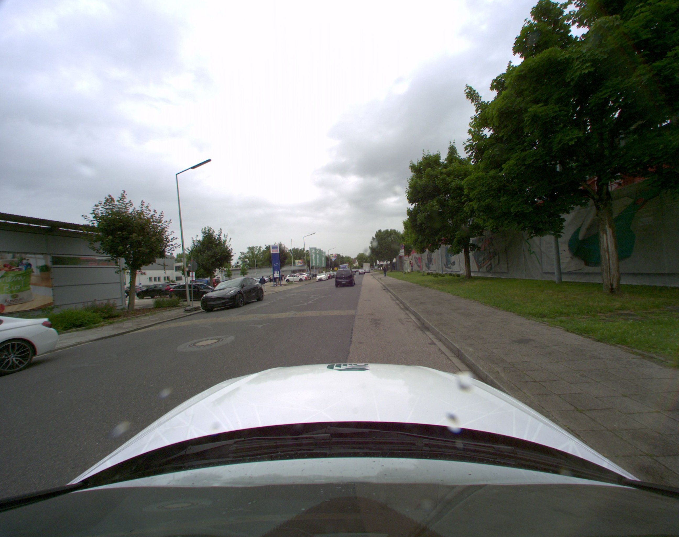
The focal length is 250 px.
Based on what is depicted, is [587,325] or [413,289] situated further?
[413,289]

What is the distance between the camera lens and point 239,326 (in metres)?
7.60

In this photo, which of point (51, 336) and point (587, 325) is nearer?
point (587, 325)

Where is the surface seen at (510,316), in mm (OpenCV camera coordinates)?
(4046, 1186, 6188)

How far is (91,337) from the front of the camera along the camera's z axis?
877cm

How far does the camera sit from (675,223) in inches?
286

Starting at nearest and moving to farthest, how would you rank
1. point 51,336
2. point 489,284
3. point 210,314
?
1. point 51,336
2. point 210,314
3. point 489,284

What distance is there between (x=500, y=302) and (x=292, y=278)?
4392cm

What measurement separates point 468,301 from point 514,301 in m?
1.53

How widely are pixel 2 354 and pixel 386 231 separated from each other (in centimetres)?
5880

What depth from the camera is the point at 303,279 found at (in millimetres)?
49093

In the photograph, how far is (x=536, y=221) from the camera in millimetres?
8079

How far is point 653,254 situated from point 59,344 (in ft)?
54.4

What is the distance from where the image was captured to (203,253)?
2346cm

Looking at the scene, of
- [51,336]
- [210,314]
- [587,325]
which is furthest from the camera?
[210,314]

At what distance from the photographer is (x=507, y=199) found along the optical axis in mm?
9715

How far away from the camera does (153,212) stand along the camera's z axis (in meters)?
15.6

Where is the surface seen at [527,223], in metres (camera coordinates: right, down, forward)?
(5.80, -1.36, 8.06)

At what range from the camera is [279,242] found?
139ft

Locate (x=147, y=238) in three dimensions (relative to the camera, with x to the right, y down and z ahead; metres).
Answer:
(-11.12, -1.58, 14.35)

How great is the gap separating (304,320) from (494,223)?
732cm

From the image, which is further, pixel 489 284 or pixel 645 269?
pixel 489 284

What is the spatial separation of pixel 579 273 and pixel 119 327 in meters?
19.3
